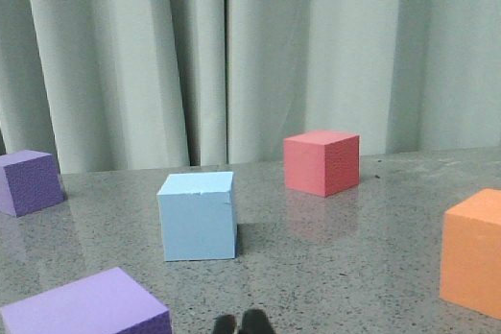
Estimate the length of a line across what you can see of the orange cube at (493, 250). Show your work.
Actual size ~ 8.6 cm
Edge pixels: (493, 189), (493, 317)
Apparent size = 317 - 189 = 128 px
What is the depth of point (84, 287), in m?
0.242
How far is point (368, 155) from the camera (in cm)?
69.9
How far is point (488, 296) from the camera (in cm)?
29.2
